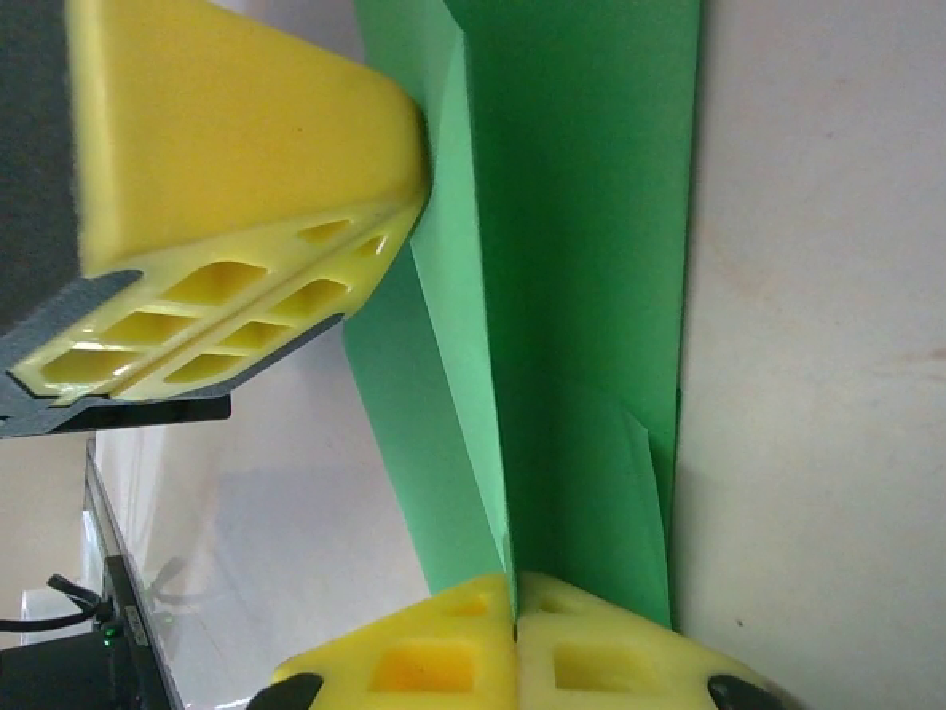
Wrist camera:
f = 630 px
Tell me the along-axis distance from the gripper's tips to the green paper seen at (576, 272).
Roughly 0.7 in.

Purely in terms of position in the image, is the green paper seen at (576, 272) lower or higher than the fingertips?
Higher.

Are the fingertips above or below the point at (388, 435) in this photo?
Below.

